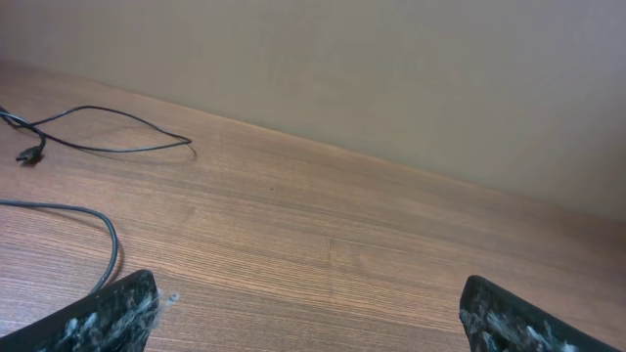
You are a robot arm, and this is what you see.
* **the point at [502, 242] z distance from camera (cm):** 50.2
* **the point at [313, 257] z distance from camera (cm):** 35.3
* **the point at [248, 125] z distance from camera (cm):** 59.9
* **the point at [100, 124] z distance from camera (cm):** 45.4
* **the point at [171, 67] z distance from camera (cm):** 56.2
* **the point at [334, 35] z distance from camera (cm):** 53.8
